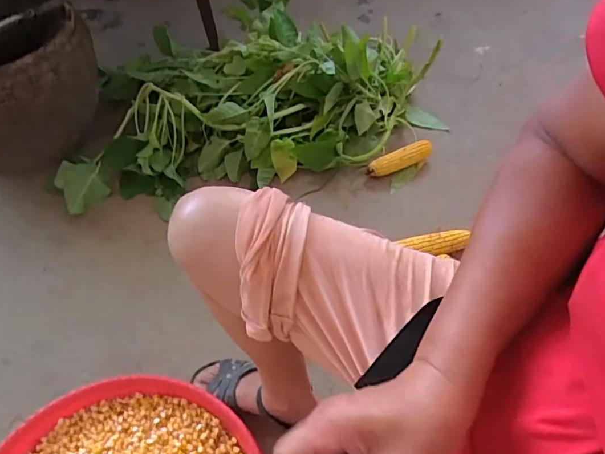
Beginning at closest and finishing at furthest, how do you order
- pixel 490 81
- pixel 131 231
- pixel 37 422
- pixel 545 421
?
1. pixel 545 421
2. pixel 37 422
3. pixel 131 231
4. pixel 490 81

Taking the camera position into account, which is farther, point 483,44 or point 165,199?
point 483,44

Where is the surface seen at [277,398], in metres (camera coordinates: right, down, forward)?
(-0.038, 0.261, 0.674)

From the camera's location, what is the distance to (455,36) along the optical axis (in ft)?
5.06

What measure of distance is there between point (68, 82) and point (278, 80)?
1.529 feet

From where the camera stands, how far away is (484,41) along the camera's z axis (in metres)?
1.53

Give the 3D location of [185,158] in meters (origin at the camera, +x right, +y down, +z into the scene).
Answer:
(-0.290, -0.170, 1.076)

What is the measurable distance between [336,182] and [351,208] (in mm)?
83

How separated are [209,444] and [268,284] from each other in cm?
43.8

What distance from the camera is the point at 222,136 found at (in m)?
1.07

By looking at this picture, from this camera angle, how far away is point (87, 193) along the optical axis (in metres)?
0.98

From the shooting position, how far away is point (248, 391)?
2.373ft

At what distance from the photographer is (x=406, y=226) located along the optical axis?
1053 millimetres

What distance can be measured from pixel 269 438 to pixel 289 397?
0.12m

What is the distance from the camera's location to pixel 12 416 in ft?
2.48

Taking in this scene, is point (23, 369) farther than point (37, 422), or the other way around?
point (23, 369)

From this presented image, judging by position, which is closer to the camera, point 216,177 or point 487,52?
point 216,177

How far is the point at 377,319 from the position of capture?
16.31 inches

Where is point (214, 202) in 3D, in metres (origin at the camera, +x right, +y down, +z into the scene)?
(-0.093, -0.026, 0.459)

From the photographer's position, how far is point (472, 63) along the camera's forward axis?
4.730ft

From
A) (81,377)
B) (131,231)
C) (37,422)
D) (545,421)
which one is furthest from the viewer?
(131,231)

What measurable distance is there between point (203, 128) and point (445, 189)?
613 millimetres

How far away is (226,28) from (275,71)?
22.6 centimetres
